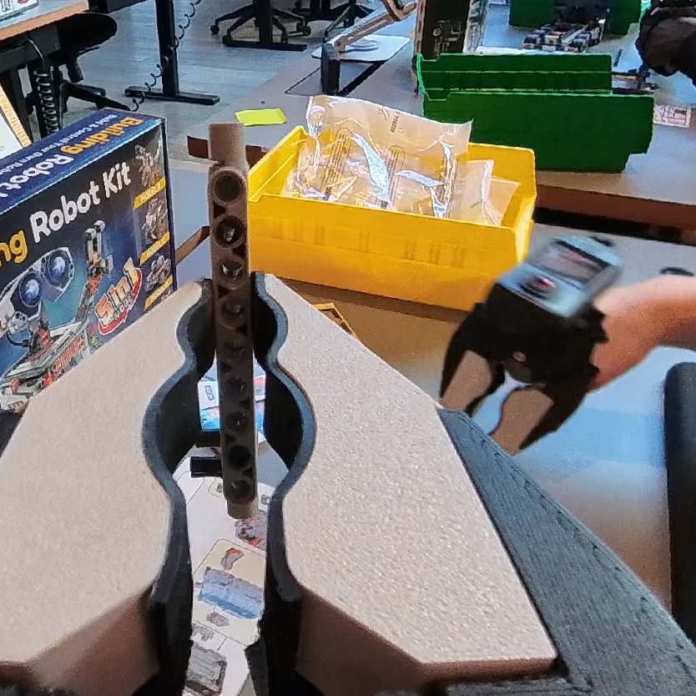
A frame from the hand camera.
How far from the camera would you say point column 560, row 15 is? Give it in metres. I'd estimate 1.525 metres.
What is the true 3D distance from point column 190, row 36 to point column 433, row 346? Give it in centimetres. 488.1 centimetres
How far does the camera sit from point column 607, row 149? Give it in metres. 0.945 metres, roughly.
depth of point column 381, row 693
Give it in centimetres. Looks like 6.7 centimetres.
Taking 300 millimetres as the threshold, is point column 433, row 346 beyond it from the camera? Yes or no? yes
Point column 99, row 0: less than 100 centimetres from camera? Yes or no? no
